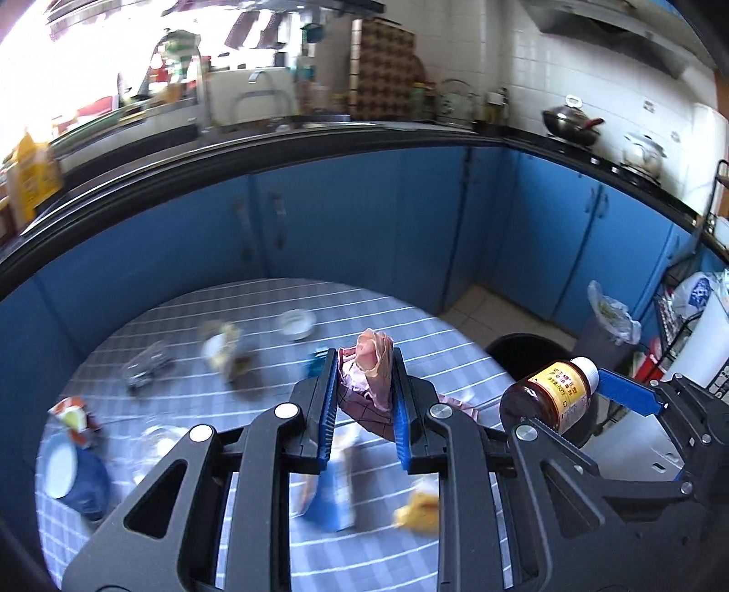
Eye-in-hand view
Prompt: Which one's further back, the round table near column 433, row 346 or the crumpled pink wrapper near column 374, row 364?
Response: round table

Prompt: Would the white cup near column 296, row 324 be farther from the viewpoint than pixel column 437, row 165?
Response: No

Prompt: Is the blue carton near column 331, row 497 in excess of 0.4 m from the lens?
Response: No

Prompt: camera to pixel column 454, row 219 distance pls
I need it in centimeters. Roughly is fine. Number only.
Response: 93

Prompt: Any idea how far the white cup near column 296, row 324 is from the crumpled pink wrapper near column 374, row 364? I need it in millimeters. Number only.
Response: 227

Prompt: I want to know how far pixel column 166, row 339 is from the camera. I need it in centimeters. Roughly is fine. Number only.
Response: 29

